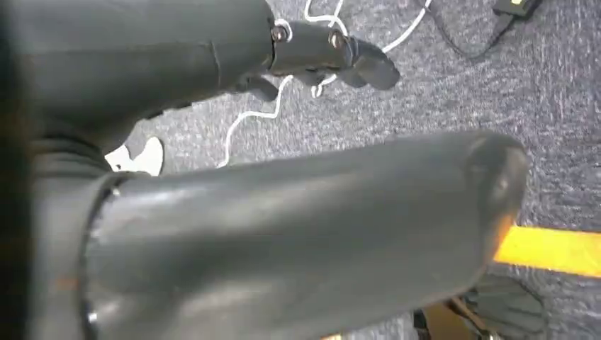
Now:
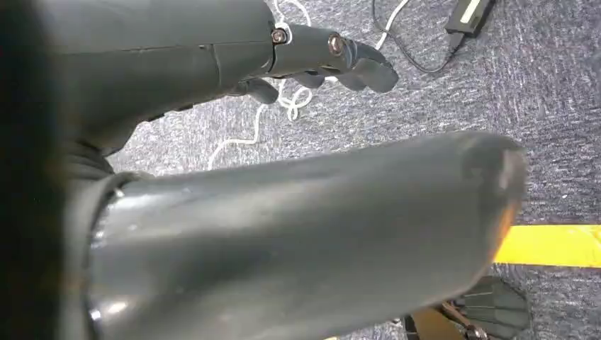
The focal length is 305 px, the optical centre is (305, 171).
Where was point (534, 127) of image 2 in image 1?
[579, 125]
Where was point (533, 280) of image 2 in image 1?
[554, 286]
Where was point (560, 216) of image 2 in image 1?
[594, 223]
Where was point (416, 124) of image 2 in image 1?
[447, 112]
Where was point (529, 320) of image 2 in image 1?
[544, 325]
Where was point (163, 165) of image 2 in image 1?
[182, 132]
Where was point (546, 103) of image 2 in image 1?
[597, 100]
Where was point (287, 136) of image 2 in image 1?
[309, 113]
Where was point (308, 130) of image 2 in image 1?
[331, 109]
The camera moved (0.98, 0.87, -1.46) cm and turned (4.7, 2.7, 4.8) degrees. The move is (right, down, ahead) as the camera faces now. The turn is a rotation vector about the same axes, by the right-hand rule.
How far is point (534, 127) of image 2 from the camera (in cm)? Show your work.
In image 1: (579, 125)
Lens distortion: small
Without the rotation = (579, 125) rotated by (-4.7, -2.7, -4.8) degrees = (548, 131)
Parallax in x = 548 - 534 = 14 px
Pixels from centre = 548 - 305 = 243 px
Depth = (focal length * move right - pixels from centre * move ahead) / parallax = (305 * 0.98 - 243 * (-1.46)) / 14 = (298.9 - (-354.78)) / 14 = 653.68 / 14 = 46.7 cm
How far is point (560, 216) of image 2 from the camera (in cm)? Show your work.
In image 1: (594, 223)
Lens distortion: small
Without the rotation = (594, 223) rotated by (-4.7, -2.7, -4.8) degrees = (576, 223)
Parallax in x = 576 - 560 = 16 px
Pixels from centre = 576 - 305 = 271 px
Depth = (focal length * move right - pixels from centre * move ahead) / parallax = (305 * 0.98 - 271 * (-1.46)) / 16 = (298.9 - (-395.66)) / 16 = 694.56 / 16 = 43.4 cm
